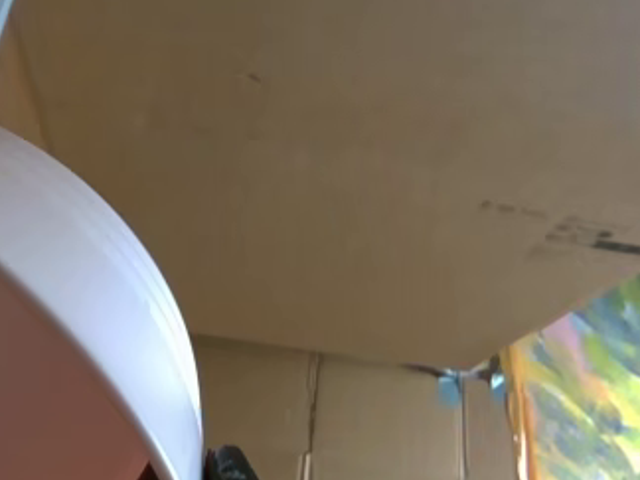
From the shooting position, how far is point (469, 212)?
2.598 feet

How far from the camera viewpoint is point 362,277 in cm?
94.2

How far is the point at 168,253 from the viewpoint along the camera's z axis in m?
0.937

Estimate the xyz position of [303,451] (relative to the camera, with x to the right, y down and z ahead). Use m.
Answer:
(-0.033, 0.370, 1.132)

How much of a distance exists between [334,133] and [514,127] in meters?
0.170

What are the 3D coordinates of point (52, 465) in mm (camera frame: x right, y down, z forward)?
(-51, 43, 116)

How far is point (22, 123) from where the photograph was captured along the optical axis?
1.982 feet

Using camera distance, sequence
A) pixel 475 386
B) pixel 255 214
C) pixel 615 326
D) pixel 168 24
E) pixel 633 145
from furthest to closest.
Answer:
pixel 615 326
pixel 475 386
pixel 255 214
pixel 633 145
pixel 168 24

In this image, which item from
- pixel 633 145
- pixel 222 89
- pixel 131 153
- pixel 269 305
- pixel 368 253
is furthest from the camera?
pixel 269 305

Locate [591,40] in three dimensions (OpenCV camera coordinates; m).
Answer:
(0.215, -0.162, 0.568)

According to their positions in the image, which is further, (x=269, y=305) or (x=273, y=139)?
(x=269, y=305)

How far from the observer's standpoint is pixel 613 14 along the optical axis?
0.544 meters

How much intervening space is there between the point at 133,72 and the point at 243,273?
422 millimetres

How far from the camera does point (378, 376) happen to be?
47.55 inches

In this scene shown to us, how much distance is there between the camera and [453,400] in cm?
120.0

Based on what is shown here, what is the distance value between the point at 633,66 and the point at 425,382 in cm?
74.4

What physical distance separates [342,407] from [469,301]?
333 millimetres

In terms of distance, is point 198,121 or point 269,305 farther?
point 269,305

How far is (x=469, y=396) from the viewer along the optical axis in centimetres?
120.9

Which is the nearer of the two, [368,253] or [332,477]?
[368,253]

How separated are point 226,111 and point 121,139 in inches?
5.41

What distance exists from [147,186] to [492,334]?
0.603 meters

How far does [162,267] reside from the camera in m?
0.975
